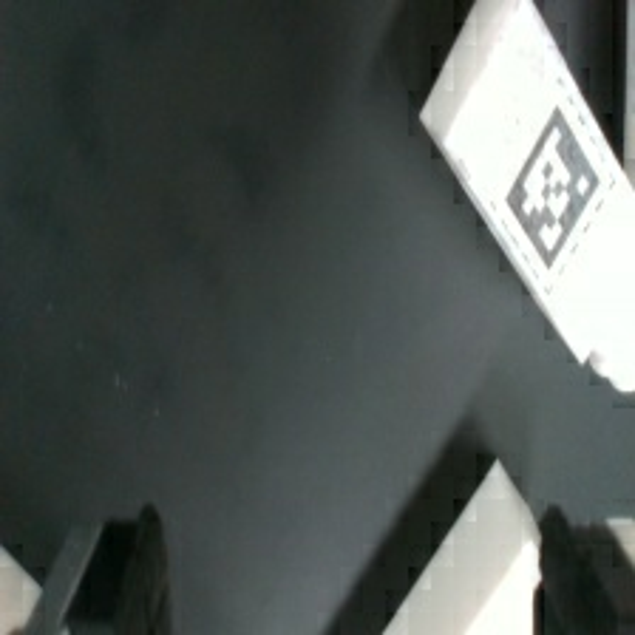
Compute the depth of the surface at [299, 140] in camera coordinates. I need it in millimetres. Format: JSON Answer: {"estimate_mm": 155}
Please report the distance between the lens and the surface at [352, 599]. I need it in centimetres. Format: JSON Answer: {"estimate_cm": 19.6}
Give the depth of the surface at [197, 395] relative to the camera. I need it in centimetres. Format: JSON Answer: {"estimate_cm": 17.3}
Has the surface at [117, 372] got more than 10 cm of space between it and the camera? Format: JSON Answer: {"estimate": true}
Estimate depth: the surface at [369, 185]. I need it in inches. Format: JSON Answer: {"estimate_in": 6.3}
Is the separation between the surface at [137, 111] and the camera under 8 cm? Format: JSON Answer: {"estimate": false}
